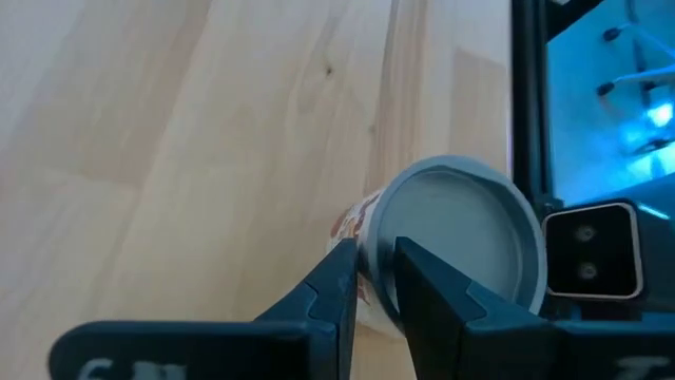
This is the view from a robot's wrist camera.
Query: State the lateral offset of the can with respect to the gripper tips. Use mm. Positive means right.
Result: +28
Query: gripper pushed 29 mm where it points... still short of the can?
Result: no
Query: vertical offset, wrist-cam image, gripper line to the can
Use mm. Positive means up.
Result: +11
